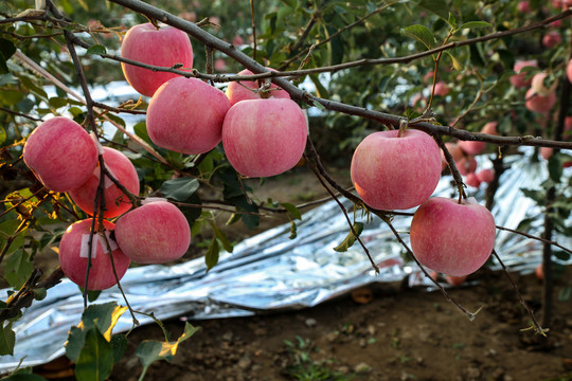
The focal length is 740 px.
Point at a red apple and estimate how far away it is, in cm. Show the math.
Pixel: (396, 168)
Endpoints: (352, 181), (440, 157)
Span in pixels = √((440 − 352)² + (181 − 157)²) = 91 px
Actual span ≈ 8.5 cm
Distance = focal length × actual span / span in pixels = 740 × 8.5 / 91 = 69.1 cm
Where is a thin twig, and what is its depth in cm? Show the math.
Pixel: (520, 297)
Endpoints: (493, 250), (544, 336)
Span in pixels = √((544 − 493)² + (336 − 250)²) = 100 px
Actual span ≈ 10.4 cm
Distance = focal length × actual span / span in pixels = 740 × 10.4 / 100 = 77.0 cm
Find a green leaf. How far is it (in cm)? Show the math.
Pixel: (92, 321)
Endpoints: (66, 351), (115, 304)
Span in pixels = √((115 − 66)² + (351 − 304)²) = 68 px
Actual span ≈ 5.8 cm
Distance = focal length × actual span / span in pixels = 740 × 5.8 / 68 = 63.1 cm
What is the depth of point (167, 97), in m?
0.70
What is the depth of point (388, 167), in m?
0.68
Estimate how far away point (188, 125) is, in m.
0.70
